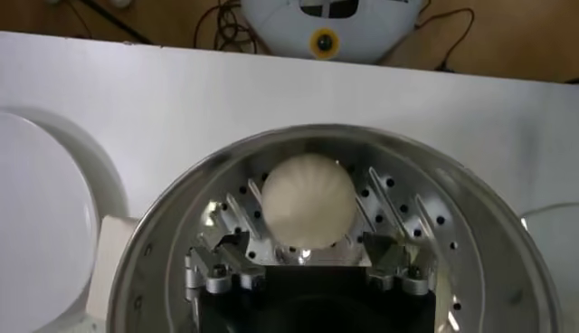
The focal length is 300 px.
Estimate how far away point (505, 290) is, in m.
0.230
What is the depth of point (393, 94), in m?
0.400
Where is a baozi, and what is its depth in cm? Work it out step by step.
Position in the image: (306, 198)
Opposite edges: (293, 156), (324, 249)
Size in the image = sqrt((324 - 293)^2 + (249 - 156)^2) = 98 px
Actual size ≈ 7.5 cm
Depth = focal length * actual size / size in the image = 300 * 7.5 / 98 = 23.0 cm
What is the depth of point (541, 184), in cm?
39.6
